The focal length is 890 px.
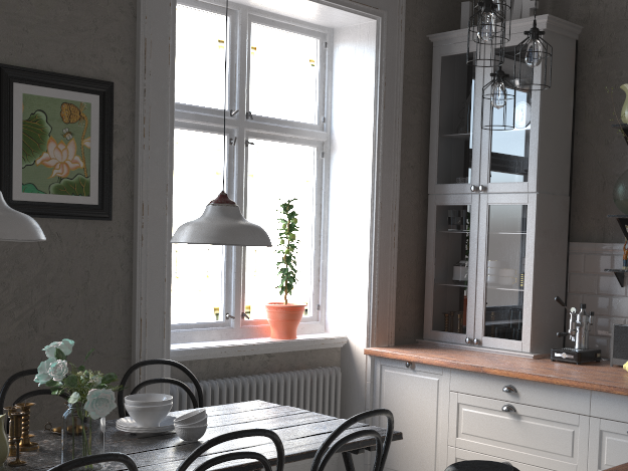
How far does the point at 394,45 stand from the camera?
17.4 ft

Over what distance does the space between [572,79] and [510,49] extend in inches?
15.9

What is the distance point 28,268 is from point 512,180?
2.65 metres

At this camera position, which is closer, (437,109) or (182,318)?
(437,109)

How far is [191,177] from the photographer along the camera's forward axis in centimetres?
916

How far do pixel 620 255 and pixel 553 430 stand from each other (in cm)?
119

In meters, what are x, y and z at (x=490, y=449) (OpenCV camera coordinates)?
(0.92, 1.12, 4.53)

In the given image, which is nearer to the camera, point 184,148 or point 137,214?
point 137,214

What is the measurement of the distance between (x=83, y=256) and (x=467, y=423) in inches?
84.0

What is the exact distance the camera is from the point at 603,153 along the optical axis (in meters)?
5.04

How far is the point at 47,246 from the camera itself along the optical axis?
3.94 m

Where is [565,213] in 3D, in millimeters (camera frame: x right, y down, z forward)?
(1458, -131, 5091)

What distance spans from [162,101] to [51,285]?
100 cm

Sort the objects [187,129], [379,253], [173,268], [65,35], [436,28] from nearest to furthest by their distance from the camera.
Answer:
[65,35], [187,129], [379,253], [436,28], [173,268]

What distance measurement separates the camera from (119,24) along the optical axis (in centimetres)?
416

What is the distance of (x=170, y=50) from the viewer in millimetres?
4299

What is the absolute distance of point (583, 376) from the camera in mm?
4250

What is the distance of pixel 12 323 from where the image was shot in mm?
3836

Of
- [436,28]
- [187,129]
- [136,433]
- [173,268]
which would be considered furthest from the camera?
[173,268]

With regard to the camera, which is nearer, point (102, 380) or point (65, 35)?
point (102, 380)

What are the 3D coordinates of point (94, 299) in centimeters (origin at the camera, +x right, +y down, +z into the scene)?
(-98, 29, 409)

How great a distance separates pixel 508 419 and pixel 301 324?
1.48 m

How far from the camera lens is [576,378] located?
13.7 ft
